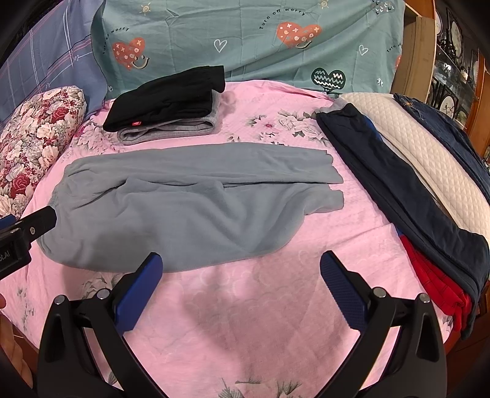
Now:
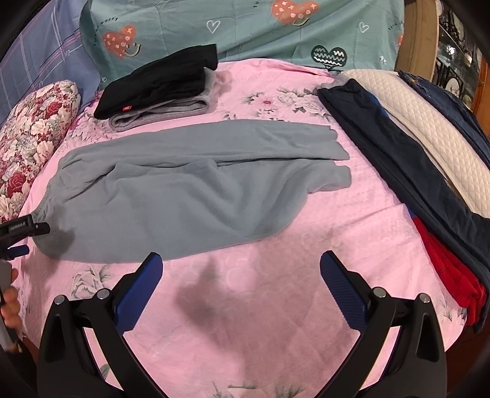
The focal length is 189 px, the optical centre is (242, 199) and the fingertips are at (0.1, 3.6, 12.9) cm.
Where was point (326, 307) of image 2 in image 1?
[319, 313]
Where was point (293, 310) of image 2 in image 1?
[291, 316]
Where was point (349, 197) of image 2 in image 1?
[341, 219]
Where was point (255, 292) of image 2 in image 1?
[257, 300]
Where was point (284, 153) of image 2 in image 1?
[283, 177]
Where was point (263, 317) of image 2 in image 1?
[265, 321]
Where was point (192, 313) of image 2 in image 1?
[201, 318]
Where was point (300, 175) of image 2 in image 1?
[298, 198]
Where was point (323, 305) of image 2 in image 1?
[316, 312]
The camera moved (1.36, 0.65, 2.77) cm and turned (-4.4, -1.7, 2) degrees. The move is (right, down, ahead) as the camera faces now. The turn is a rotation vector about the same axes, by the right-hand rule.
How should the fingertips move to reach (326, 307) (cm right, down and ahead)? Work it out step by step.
Match in image 1: (319, 313)
Lens distortion: too large to triangulate
Depth ≈ 14.2 cm
Right of the camera ≈ 7.9 cm
Down from the camera ≈ 10.0 cm
Offset = (right, down, depth) - fingertips = (7.9, 10.0, 14.2) - (0.1, 3.6, 12.9) = (7.8, 6.4, 1.3) cm
Is that point where the fingertips would close? no
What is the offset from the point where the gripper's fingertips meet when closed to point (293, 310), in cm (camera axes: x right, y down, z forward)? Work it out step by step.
Match in image 1: (291, 316)
Lens distortion: too large to triangulate
Depth ≈ 14.4 cm
Right of the camera ≈ 4.6 cm
Down from the camera ≈ 9.9 cm
Offset = (right, down, depth) - fingertips = (4.6, 9.9, 14.4) - (0.1, 3.6, 12.9) = (4.5, 6.3, 1.5) cm
Is that point where the fingertips would close? no
